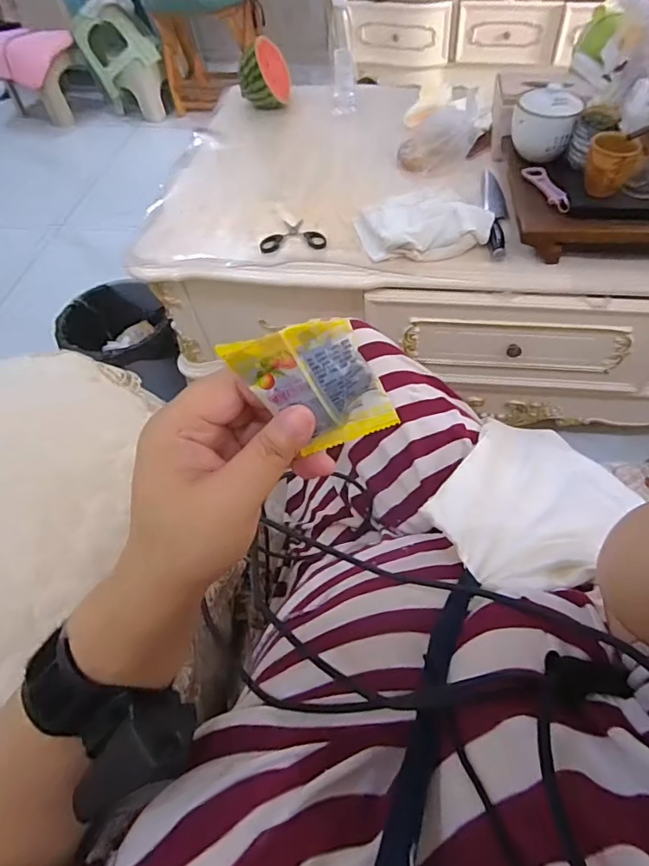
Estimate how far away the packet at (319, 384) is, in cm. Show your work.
Edges: (216, 347), (399, 421)
Real span across the view ≈ 9.3 cm
Span in the image = √((399 - 216)² + (421 - 347)²) = 197 px
Focal length ≈ 500 px
Depth = focal length · real span / span in the image = 500 · 9.3 / 197 = 23.6 cm
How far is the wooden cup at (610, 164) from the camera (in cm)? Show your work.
Edges: (607, 130), (607, 198)
Real span across the view ≈ 11.1 cm
Span in the image = 198 - 130 = 68 px
Depth = focal length · real span / span in the image = 500 · 11.1 / 68 = 81.6 cm
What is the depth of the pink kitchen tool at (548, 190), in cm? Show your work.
Edges: (526, 166), (569, 211)
Real span across the view ≈ 11.2 cm
Span in the image = √((569 - 526)² + (211 - 166)²) = 62 px
Depth = focal length · real span / span in the image = 500 · 11.2 / 62 = 90.3 cm
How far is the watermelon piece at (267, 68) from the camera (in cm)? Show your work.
Edges: (264, 36), (265, 110)
Real span across the view ≈ 18.2 cm
Span in the image = √((265 - 264)² + (110 - 36)²) = 74 px
Depth = focal length · real span / span in the image = 500 · 18.2 / 74 = 123.0 cm
